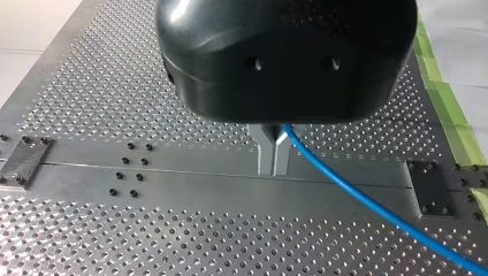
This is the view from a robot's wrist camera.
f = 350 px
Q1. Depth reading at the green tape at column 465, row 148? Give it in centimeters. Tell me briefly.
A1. The distance from the camera to the green tape at column 465, row 148 is 58.9 cm.

